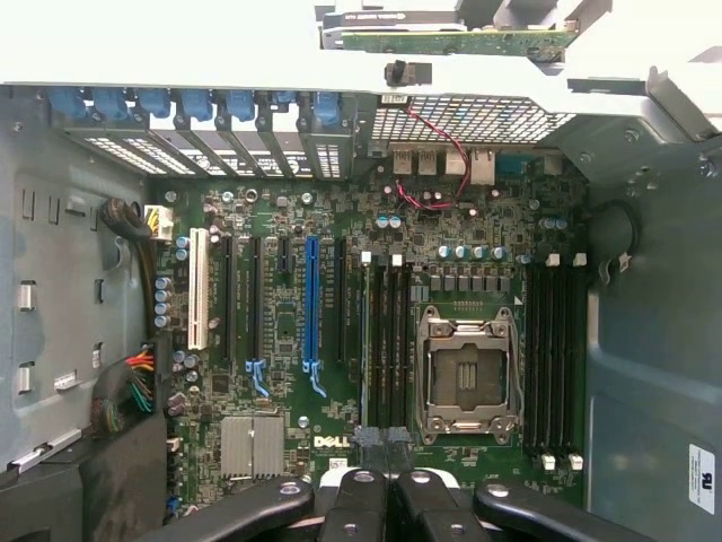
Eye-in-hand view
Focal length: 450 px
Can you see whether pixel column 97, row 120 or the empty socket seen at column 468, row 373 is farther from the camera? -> empty socket seen at column 468, row 373
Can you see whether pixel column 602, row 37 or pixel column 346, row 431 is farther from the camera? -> pixel column 346, row 431
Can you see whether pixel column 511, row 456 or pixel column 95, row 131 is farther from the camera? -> pixel column 511, row 456
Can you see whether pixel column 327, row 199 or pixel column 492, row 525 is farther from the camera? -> pixel column 327, row 199
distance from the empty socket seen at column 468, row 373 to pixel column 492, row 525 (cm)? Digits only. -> 25.5
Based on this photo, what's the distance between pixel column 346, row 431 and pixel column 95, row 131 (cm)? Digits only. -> 25.3
